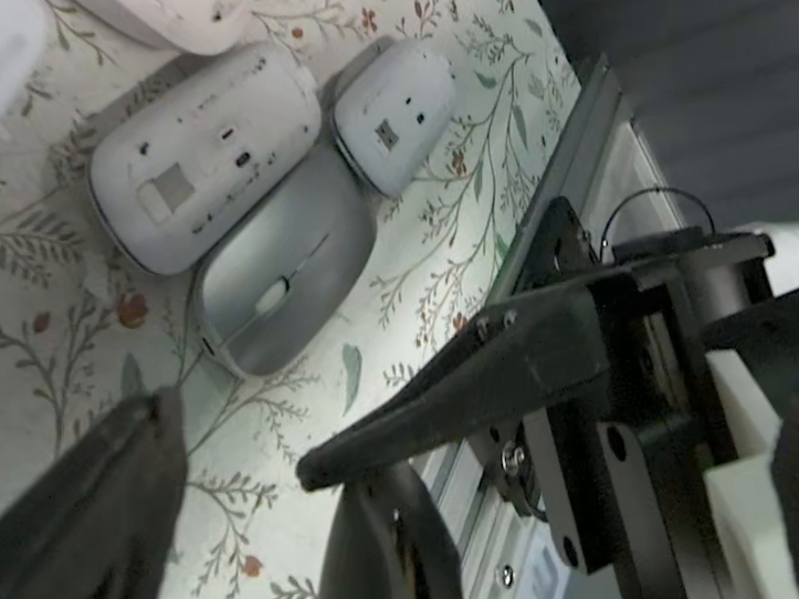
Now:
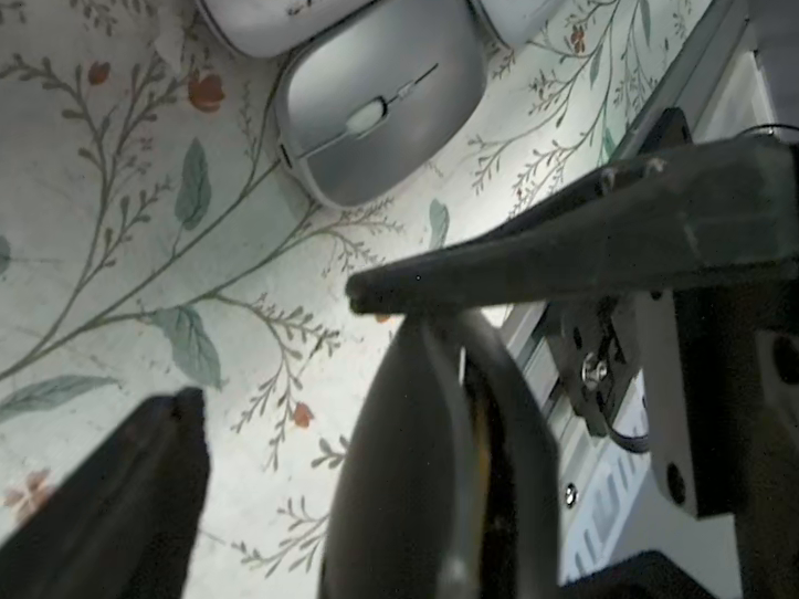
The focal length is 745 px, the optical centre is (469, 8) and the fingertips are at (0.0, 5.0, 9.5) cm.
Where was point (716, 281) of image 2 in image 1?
[560, 399]
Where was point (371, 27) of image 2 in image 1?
[266, 219]
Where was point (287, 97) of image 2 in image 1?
[202, 297]
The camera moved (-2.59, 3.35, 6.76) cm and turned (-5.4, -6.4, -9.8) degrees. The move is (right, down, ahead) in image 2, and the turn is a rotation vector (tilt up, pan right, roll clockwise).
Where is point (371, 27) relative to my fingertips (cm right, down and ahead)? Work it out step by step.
In image 1: (266, 219)
Lens distortion: small, but non-square pixels can throw off triangulation
Depth ≈ 25.6 cm
Right of the camera = (x - centre x) · depth / focal length = (371 - 469) · 25.6 / 745 = -3.4 cm
Down from the camera = (y - centre y) · depth / focal length = (27 - 8) · 25.6 / 745 = 0.7 cm
From the fingertips = (right, down, depth) - fingertips = (-3.4, 0.7, 25.6) - (0.0, 5.0, 9.5) = (-3.4, -4.3, 16.1) cm
Would the fingertips close on that exact spot? no
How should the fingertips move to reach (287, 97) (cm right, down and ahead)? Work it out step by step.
In image 1: (202, 297)
Lens distortion: small, but non-square pixels can throw off triangulation
Depth ≈ 23.2 cm
Right of the camera ≈ -5.7 cm
Down from the camera ≈ 2.6 cm
From the fingertips = (right, down, depth) - fingertips = (-5.7, 2.6, 23.2) - (0.0, 5.0, 9.5) = (-5.7, -2.4, 13.7) cm
Would the fingertips close on that exact spot? no
